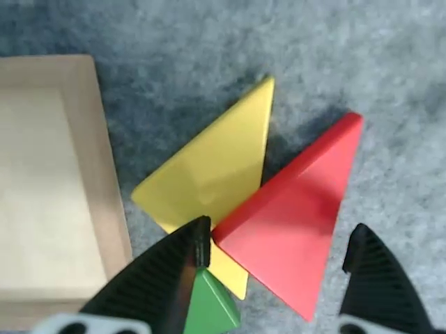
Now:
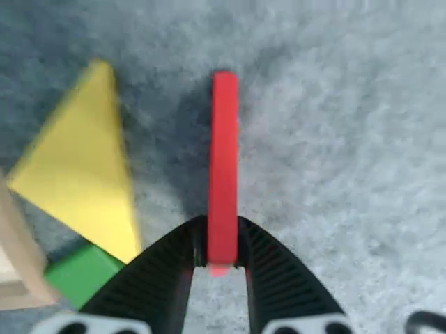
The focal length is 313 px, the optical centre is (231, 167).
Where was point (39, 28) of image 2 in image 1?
[202, 33]
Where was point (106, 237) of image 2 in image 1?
[218, 263]
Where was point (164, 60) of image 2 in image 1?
[328, 82]
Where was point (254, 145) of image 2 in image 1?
[395, 180]
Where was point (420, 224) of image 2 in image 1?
out of view
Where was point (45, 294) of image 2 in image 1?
hidden
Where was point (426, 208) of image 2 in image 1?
out of view
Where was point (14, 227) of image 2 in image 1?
[116, 243]
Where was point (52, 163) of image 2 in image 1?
[186, 179]
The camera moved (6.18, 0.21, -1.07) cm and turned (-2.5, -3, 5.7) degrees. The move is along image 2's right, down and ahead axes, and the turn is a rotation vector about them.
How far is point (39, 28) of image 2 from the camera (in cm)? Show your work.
Same point in image 1: (202, 33)
Lens distortion: small
Without the rotation = (202, 33) rotated by (2.5, 3, -5.7) degrees = (204, 20)
Shift in x = 204 - 39 = 165 px
Pixels from centre = 204 - 231 = -27 px
Depth = (focal length · move right - pixels from centre · move ahead) / shift = (313 · 6.18 - (-27) · (-1.07)) / 165 = (1934.34 - 28.89) / 165 = 1905.45 / 165 = 11.5 cm
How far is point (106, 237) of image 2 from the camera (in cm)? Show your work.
Same point in image 1: (218, 263)
Lens distortion: small
Without the rotation = (218, 263) rotated by (2.5, 3, -5.7) degrees = (243, 248)
Shift in x = 243 - 106 = 137 px
Pixels from centre = 243 - 231 = 12 px
Depth = (focal length · move right - pixels from centre · move ahead) / shift = (313 · 6.18 - 12 · (-1.07)) / 137 = (1934.34 - (-12.84)) / 137 = 1947.18 / 137 = 14.2 cm
